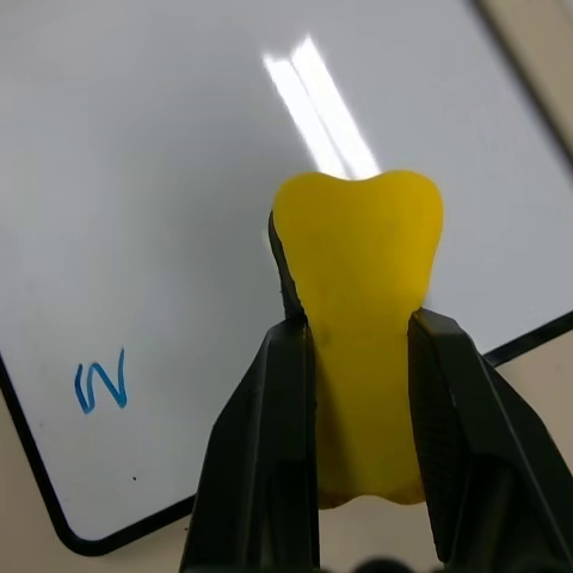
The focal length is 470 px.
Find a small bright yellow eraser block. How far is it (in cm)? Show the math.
Location: (358, 239)
Opposite edges: (357, 181), (365, 493)
Size in the image = sqrt((365 - 357)^2 + (493 - 181)^2) = 312 px
Physical size: about 6.1 cm
Depth = focal length * physical size / size in the image = 470 * 6.1 / 312 = 9.2 cm
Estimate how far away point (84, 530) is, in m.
0.162
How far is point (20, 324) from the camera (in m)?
0.170
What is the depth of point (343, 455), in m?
0.091
